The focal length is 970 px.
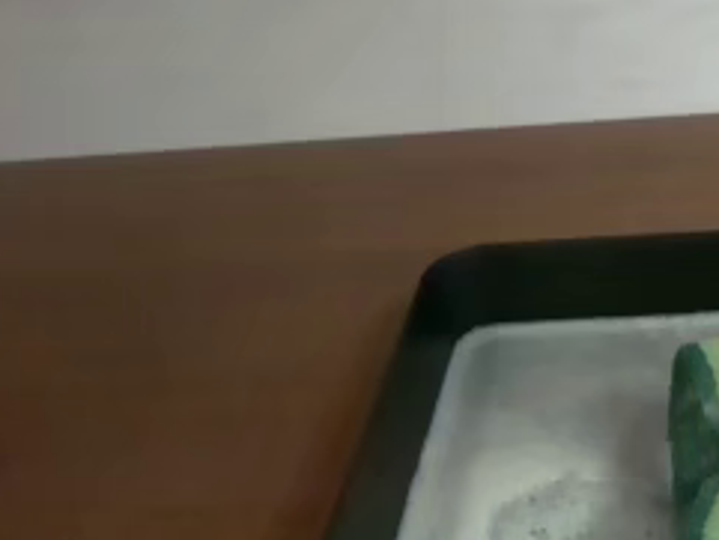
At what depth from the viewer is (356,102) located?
652 millimetres

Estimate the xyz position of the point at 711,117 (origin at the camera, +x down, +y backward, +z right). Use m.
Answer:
(-0.096, -0.577, 0.219)

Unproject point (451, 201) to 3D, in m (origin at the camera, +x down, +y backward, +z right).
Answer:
(-0.039, -0.553, 0.054)

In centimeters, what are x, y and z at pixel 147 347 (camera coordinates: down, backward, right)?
(3.6, -49.1, -9.5)

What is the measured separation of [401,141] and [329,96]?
0.055 metres

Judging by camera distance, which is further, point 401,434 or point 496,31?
point 496,31

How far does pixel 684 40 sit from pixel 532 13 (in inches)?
3.74

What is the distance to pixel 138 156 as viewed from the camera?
710mm

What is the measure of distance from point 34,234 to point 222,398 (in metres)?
0.246

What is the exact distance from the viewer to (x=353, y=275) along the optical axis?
50.6 centimetres

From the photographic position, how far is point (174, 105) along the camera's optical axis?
27.23 inches

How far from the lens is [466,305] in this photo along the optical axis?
42.3 cm

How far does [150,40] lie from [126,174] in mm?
89

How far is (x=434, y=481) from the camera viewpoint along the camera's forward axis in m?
0.353

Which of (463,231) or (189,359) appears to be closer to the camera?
(189,359)

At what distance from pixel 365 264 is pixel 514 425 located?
0.166m

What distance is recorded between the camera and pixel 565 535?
31.5cm

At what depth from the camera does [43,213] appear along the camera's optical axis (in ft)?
2.162

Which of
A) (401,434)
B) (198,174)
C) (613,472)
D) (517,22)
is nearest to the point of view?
(613,472)

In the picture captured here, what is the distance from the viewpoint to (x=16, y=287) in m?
0.575

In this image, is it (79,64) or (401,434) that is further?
(79,64)

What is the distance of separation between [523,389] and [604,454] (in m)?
0.053

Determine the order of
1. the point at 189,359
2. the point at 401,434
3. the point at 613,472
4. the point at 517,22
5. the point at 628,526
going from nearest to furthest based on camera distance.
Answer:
the point at 628,526 → the point at 613,472 → the point at 401,434 → the point at 189,359 → the point at 517,22
